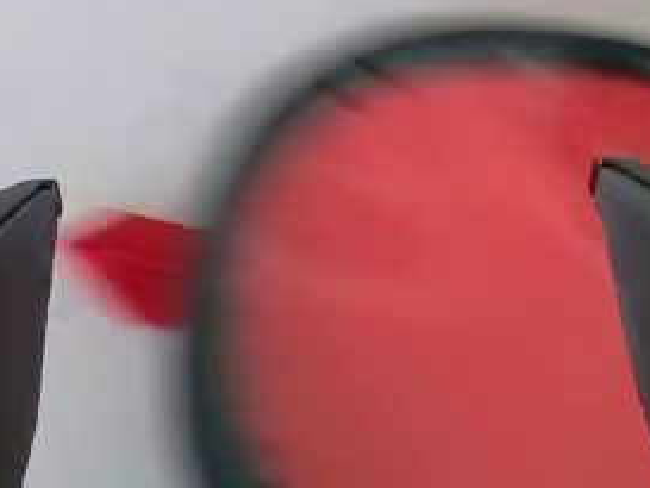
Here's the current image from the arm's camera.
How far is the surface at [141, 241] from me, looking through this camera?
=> About 20.5 cm from the camera.
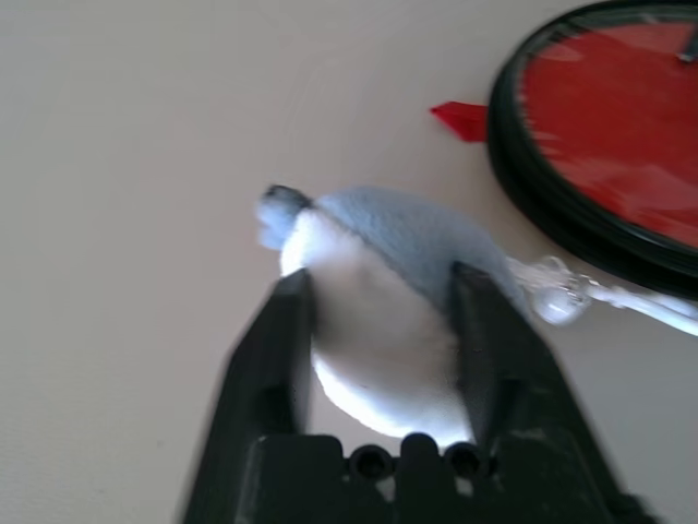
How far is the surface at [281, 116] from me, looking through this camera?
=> About 24.7 cm from the camera.
